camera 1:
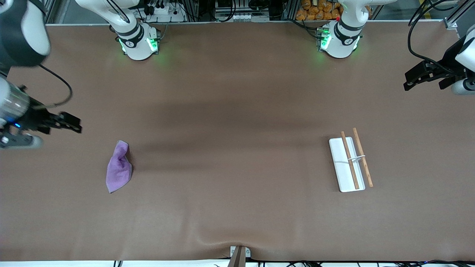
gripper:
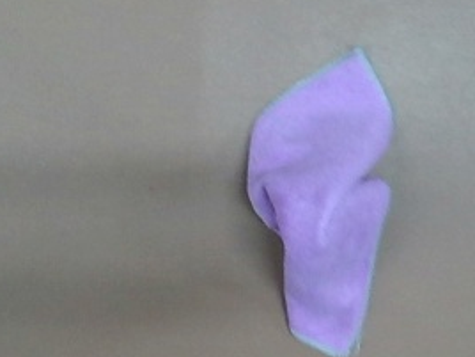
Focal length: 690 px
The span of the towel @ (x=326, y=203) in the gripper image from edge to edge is 10 centimeters.
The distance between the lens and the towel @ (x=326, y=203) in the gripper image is 45 centimeters.
